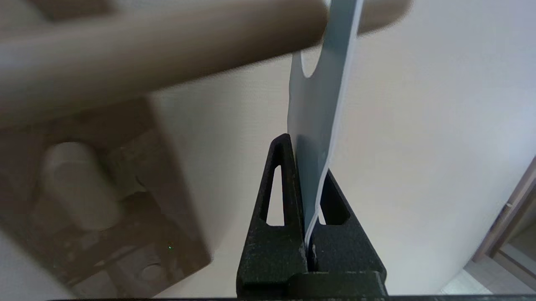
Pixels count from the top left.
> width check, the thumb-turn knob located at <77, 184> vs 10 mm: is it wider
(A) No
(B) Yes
B
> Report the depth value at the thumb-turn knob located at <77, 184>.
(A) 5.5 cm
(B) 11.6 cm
B
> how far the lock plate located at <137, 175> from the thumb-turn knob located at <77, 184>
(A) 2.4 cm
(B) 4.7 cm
A
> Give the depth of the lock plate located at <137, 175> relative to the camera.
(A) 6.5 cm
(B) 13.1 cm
B
